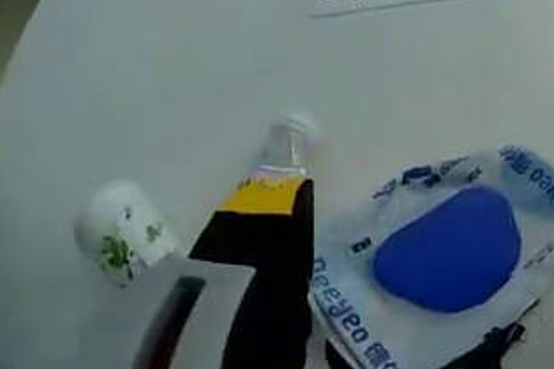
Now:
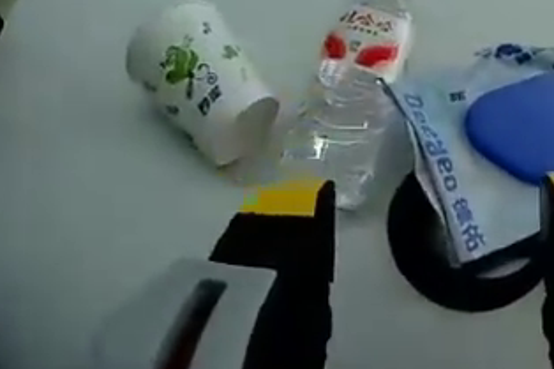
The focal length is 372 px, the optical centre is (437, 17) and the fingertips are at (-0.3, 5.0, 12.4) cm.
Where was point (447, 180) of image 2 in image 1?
[356, 334]
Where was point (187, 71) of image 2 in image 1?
[123, 258]
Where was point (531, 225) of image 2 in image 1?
[452, 350]
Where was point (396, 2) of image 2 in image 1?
[291, 155]
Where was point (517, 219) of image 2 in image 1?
[436, 348]
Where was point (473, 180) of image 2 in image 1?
[387, 321]
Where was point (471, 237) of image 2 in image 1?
out of view
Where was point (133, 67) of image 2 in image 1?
[82, 244]
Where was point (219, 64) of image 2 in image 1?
[145, 249]
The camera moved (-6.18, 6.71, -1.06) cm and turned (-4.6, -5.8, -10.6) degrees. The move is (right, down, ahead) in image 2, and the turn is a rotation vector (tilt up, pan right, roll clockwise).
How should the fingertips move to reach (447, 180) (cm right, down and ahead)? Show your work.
Match in image 1: (356, 334)
Lens distortion: too large to triangulate
Depth by eye ≈ 17.1 cm
Right of the camera ≈ 0.5 cm
Down from the camera ≈ 8.0 cm
Offset = (right, down, depth) - fingertips = (0.5, 8.0, 17.1) - (-0.3, 5.0, 12.4) = (0.8, 3.0, 4.7) cm
Would the fingertips close on that exact spot? no
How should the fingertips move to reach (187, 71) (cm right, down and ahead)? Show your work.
Match in image 1: (123, 258)
Lens distortion: too large to triangulate
Depth by eye ≈ 16.1 cm
Right of the camera ≈ -13.0 cm
Down from the camera ≈ 2.8 cm
Offset = (right, down, depth) - fingertips = (-13.0, 2.8, 16.1) - (-0.3, 5.0, 12.4) = (-12.7, -2.2, 3.7) cm
Would the fingertips close on that exact spot? no
